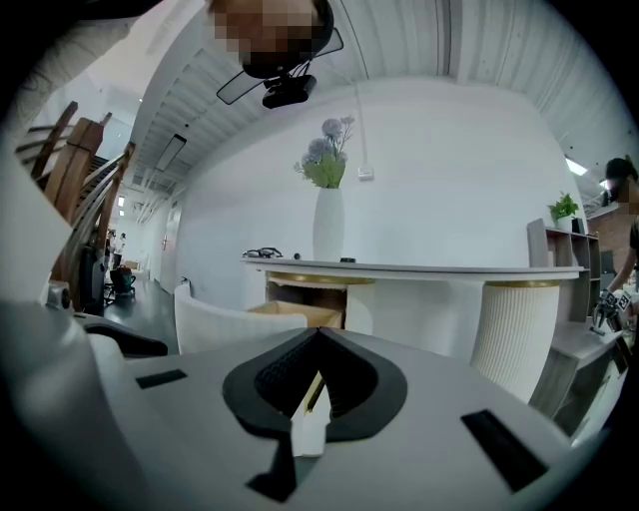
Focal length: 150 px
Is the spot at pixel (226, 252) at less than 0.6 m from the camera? No
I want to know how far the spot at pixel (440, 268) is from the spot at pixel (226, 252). Approximately 1.591 m
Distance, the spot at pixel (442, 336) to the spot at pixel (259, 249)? Approximately 1.336 m
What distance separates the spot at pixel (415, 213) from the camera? Approximately 0.737 m
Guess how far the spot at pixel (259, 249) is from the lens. Approximately 1.158 m
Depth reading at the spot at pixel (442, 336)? Approximately 0.583 m
